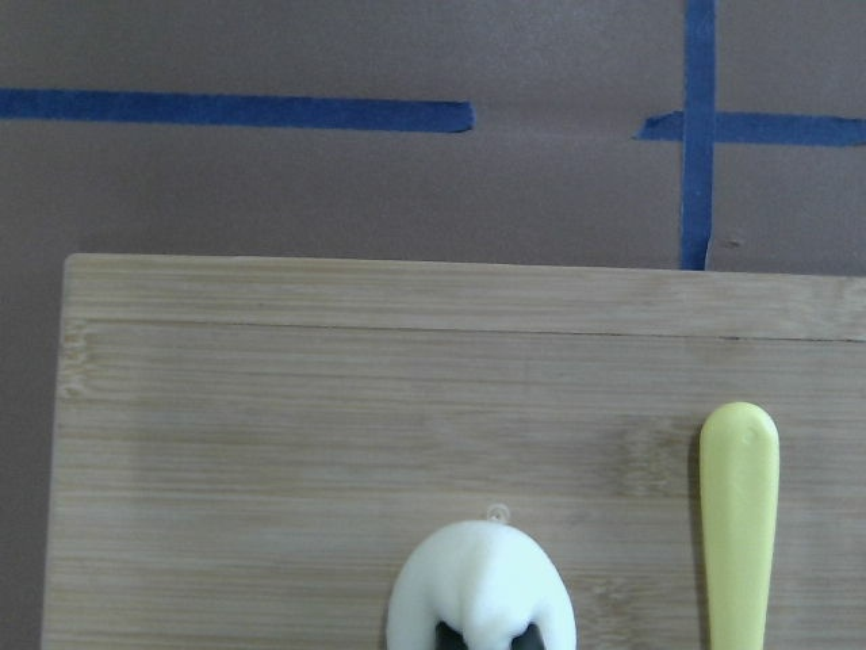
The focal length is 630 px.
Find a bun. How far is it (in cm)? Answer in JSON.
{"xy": [481, 584], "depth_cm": 15.1}
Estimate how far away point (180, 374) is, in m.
0.18
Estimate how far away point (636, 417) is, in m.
0.18
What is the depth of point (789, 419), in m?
0.18
